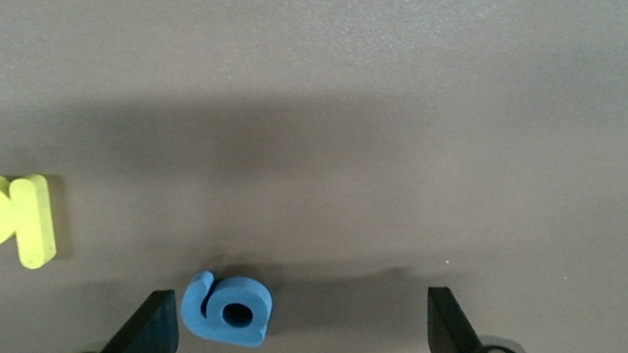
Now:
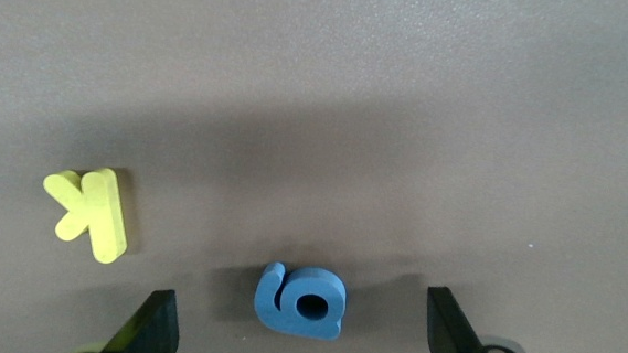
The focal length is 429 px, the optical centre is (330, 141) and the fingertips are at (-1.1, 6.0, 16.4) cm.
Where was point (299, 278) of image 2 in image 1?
[226, 287]
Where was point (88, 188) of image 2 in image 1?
[16, 194]
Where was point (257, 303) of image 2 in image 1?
[184, 311]
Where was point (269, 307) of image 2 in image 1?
[196, 314]
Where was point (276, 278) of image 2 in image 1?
[203, 287]
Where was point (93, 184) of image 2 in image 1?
[21, 191]
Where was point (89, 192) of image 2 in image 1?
[17, 198]
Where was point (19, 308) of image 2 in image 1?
out of view
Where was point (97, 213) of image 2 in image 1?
[25, 219]
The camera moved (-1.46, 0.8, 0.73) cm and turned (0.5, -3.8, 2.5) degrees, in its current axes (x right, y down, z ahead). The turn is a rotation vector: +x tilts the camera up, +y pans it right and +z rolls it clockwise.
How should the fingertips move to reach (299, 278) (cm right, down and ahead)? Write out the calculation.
In image 1: (226, 287)
Lens distortion: small
Without the rotation = (226, 287) rotated by (-0.5, 3.8, -2.5) degrees = (262, 293)
Disparity in x = 262 − 299 = -37 px
Pixels from centre = 262 − 330 = -68 px
Depth = (focal length × move right − pixels from centre × move ahead) / disparity = (429 × (-1.46) − (-68) × 0.73) / (-37) = (-626.34 − (-49.64)) / (-37) = -576.7 / (-37) = 15.6 cm
Right of the camera = (x − centre x) × depth / focal length = (299 − 330) × 15.6 / 429 = -1.1 cm
Down from the camera = (y − centre y) × depth / focal length = (278 − 141) × 15.6 / 429 = 5.0 cm
Offset = (right, down, depth) − fingertips = (-1.1, 5.0, 15.6) − (-1.1, 6.0, 16.4) = (0.0, -1.0, -0.8) cm
Is that point where the fingertips would close? maybe
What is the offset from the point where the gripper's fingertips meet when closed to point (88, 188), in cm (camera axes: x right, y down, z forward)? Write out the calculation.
In image 1: (16, 194)
Lens distortion: small, but the parallax is too slight for a reliable depth
Depth ≈ 14.6 cm
Right of the camera = (x − centre x) × depth / focal length = (88 − 330) × 14.6 / 429 = -8.2 cm
Down from the camera = (y − centre y) × depth / focal length = (188 − 141) × 14.6 / 429 = 1.6 cm
Offset = (right, down, depth) − fingertips = (-8.2, 1.6, 14.6) − (-1.1, 6.0, 16.4) = (-7.1, -4.4, -1.8) cm
Is that point where the fingertips would close? no
